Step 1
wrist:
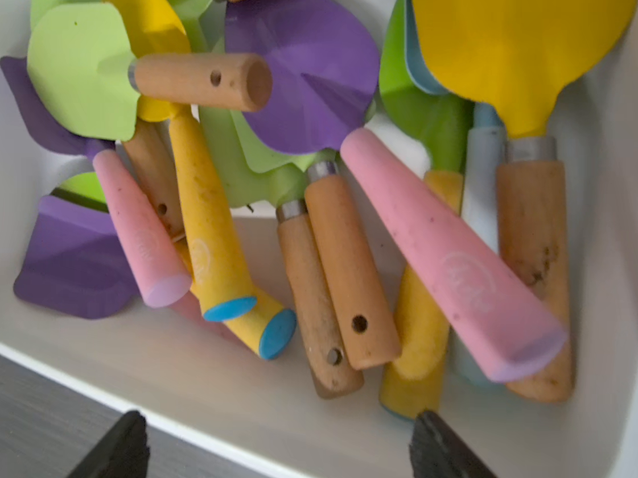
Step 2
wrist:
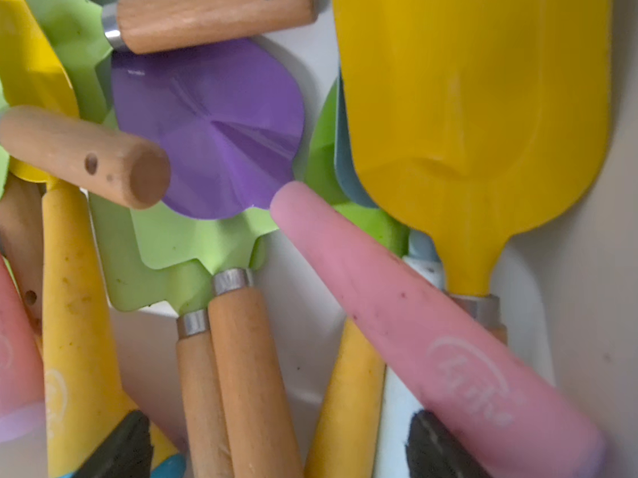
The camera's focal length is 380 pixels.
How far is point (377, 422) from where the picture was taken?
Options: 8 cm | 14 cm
14 cm
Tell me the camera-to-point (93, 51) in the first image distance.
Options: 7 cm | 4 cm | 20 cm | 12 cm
20 cm
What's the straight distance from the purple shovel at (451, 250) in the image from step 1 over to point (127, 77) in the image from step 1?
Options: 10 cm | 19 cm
19 cm
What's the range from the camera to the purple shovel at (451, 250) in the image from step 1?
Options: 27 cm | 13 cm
13 cm
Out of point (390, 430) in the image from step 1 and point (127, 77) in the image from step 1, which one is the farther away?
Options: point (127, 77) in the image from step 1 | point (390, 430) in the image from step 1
point (127, 77) in the image from step 1
